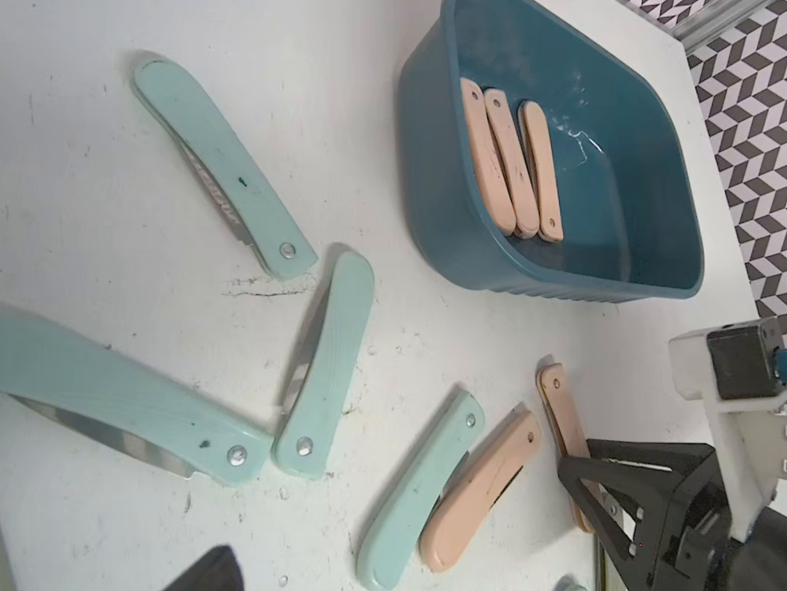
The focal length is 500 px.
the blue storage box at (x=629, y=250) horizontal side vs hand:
right
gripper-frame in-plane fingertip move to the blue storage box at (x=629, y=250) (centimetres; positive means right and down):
(14.3, 9.2)
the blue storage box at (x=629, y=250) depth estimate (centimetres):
43.7
